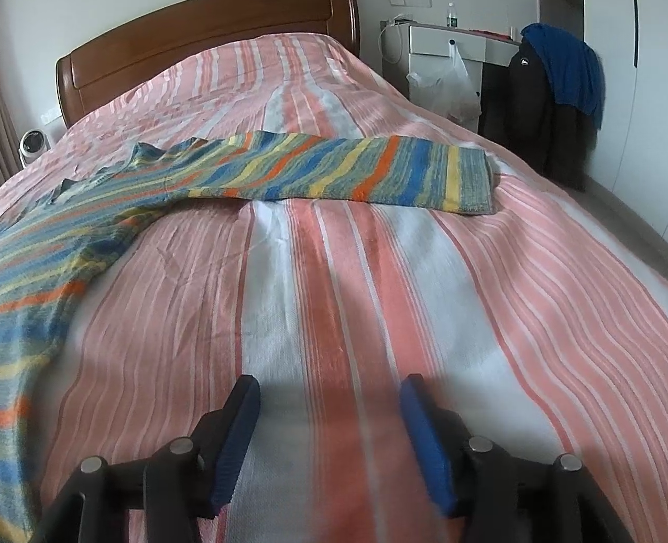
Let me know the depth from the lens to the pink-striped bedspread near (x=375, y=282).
14.2 cm
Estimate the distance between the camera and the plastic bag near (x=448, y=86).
124.2 cm
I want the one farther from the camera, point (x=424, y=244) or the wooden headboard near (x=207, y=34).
The wooden headboard near (x=207, y=34)
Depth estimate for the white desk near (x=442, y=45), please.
112.4 cm
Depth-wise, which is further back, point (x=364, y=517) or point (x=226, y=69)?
Point (x=226, y=69)
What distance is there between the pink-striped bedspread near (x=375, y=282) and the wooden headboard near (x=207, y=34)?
171.2 cm
